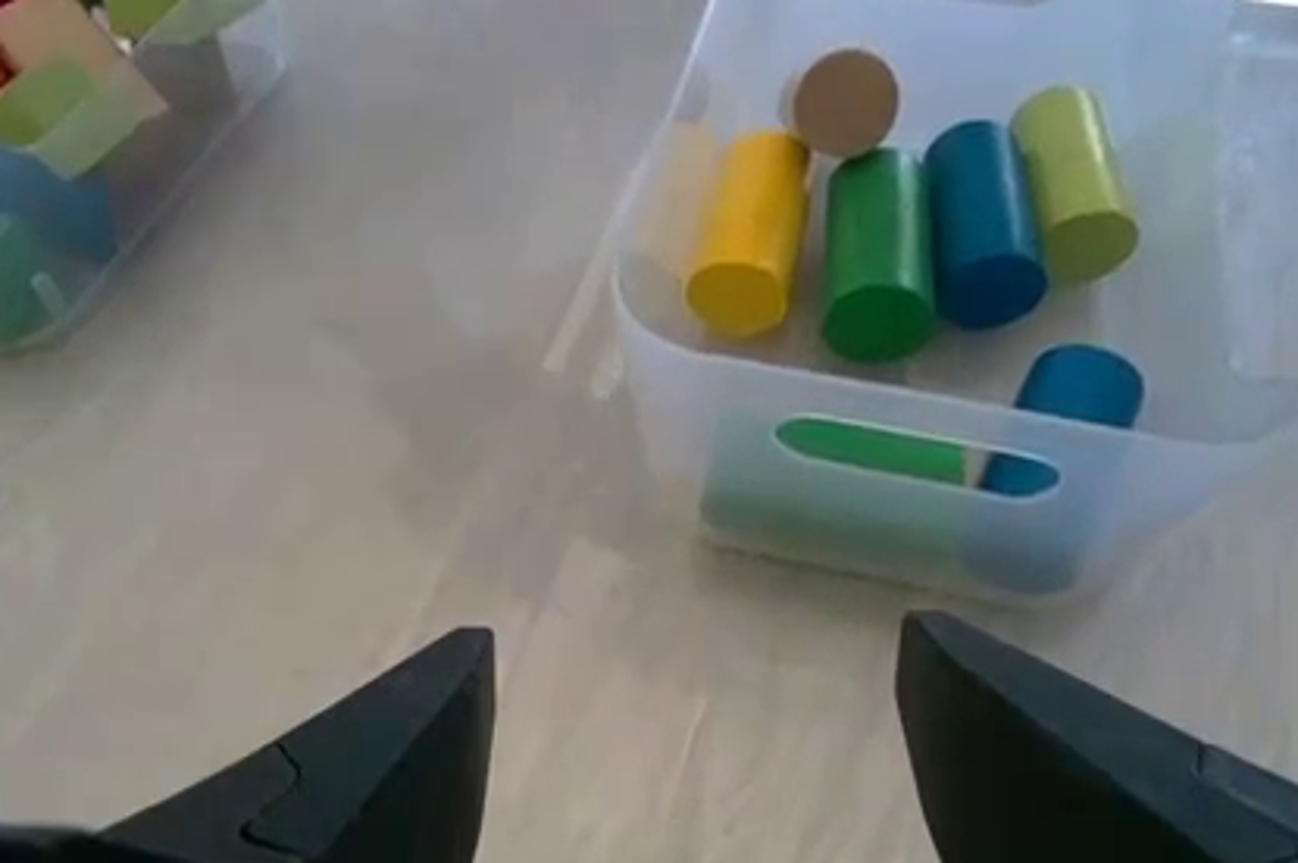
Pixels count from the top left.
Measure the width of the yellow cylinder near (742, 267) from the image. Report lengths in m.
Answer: The yellow cylinder near (742, 267) is roughly 0.028m across.
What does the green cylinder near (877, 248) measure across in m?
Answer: The real width of the green cylinder near (877, 248) is roughly 0.028m.
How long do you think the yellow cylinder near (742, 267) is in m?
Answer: The real-world length of the yellow cylinder near (742, 267) comes to approximately 0.065m.
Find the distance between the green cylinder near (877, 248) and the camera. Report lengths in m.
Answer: Measured from the camera, the green cylinder near (877, 248) is 0.280m away.
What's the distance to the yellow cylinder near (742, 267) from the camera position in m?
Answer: The distance between the camera and the yellow cylinder near (742, 267) comes out to 0.283m.
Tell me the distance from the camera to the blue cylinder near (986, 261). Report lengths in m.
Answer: The blue cylinder near (986, 261) sits 0.278m from the camera.
